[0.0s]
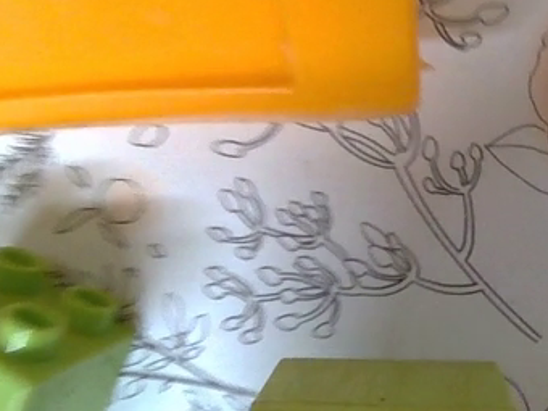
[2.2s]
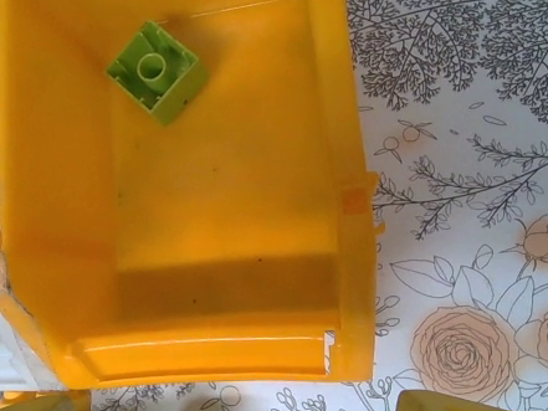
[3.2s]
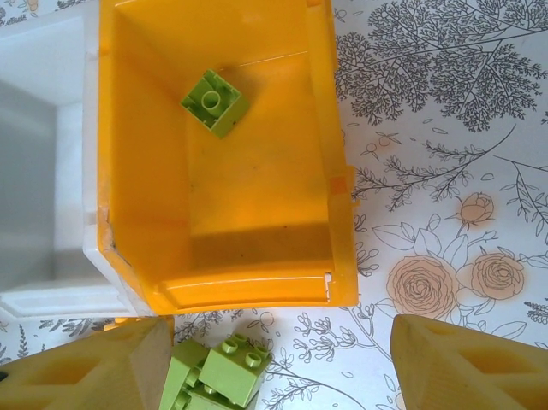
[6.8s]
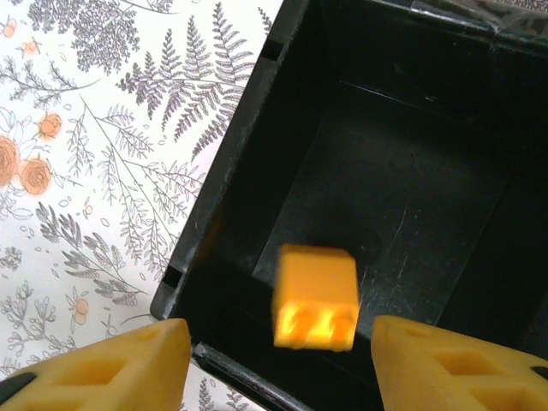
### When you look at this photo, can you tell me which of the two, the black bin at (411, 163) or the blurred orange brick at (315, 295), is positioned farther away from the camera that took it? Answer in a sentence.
From the camera's viewpoint, the farther of the black bin at (411, 163) and the blurred orange brick at (315, 295) is the black bin.

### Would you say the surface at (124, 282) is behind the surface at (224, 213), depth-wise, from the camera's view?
Yep

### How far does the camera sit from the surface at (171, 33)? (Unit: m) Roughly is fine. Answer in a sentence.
The distance between the lens and the surface at (171, 33) is 0.22 metres.

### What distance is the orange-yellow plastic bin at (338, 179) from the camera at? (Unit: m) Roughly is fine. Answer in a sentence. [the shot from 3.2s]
The depth of the orange-yellow plastic bin at (338, 179) is 0.14 metres.

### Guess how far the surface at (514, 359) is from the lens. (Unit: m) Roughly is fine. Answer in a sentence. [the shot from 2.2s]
The distance between the lens and the surface at (514, 359) is 0.19 metres.

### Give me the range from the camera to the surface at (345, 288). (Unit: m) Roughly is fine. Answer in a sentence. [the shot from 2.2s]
The camera sees the surface at (345, 288) at a depth of 0.14 metres.

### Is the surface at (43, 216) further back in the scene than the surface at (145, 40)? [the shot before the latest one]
Yep

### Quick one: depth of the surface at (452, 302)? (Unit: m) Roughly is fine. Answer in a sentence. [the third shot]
Looking through the camera, the surface at (452, 302) is about 0.19 metres away.

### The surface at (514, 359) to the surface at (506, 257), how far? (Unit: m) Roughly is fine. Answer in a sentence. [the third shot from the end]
A string stretched from the surface at (514, 359) to the surface at (506, 257) would measure 0.04 metres.

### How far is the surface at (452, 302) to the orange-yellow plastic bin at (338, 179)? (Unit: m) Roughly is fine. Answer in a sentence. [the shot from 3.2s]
As the crow flies, the surface at (452, 302) to the orange-yellow plastic bin at (338, 179) is 0.11 metres.

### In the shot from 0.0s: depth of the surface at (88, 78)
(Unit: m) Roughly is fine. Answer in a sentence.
The camera is separated from the surface at (88, 78) by 0.09 metres.

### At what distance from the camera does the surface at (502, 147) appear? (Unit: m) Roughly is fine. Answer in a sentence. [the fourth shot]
The distance from the camera to the surface at (502, 147) is 0.16 metres.

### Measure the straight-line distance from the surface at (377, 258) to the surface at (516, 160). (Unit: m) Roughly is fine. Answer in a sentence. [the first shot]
Between the surface at (377, 258) and the surface at (516, 160), the distance is 0.03 metres.

